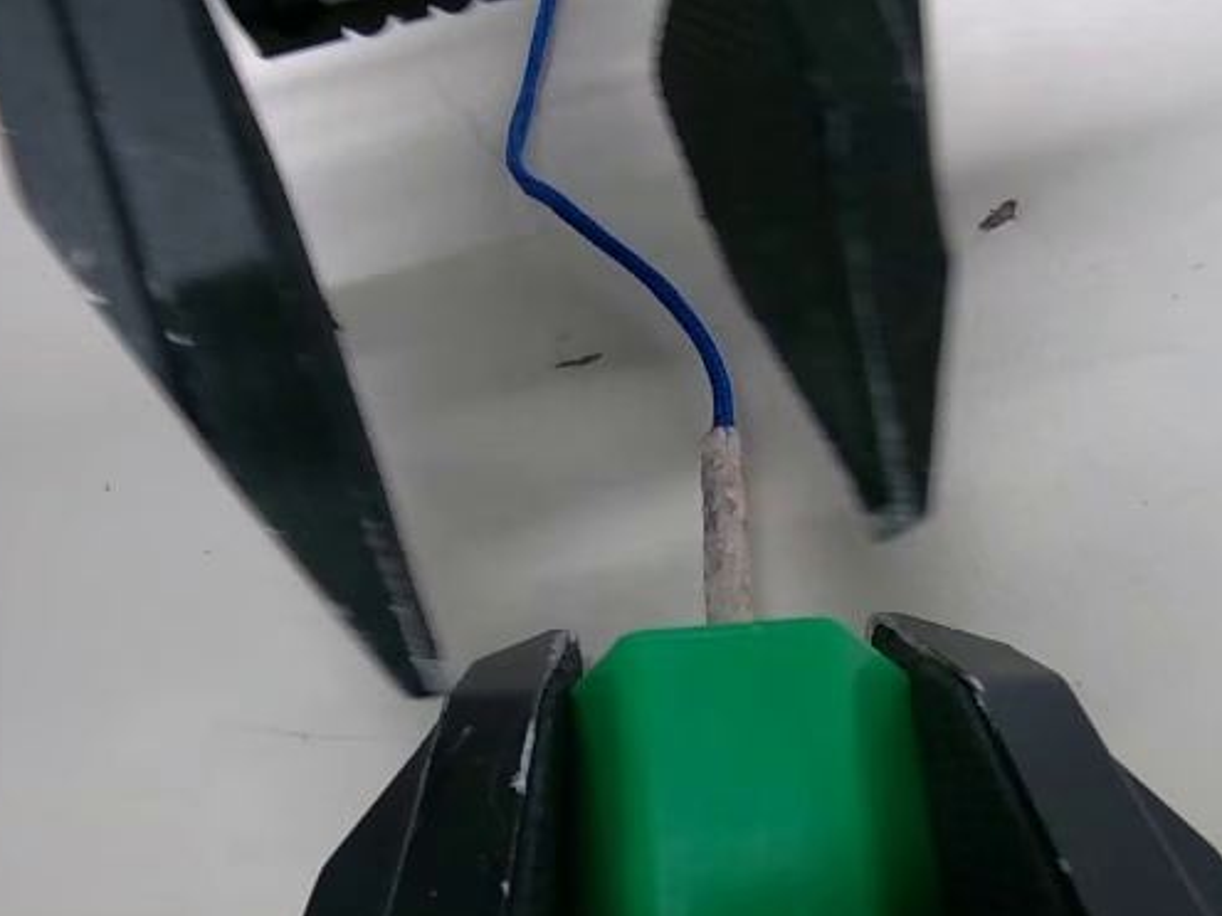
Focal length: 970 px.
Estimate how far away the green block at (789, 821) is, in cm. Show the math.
True size ≈ 2.8 cm
Opposite edges: (575, 825), (928, 820)
Size in pixels = √((928 - 575)² + (825 - 820)²) = 353 px
Depth = focal length · true size / size in pixels = 970 · 2.8 / 353 = 7.7 cm
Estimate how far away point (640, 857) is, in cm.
7.0
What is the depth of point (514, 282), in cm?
12.8
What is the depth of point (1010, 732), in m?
0.069
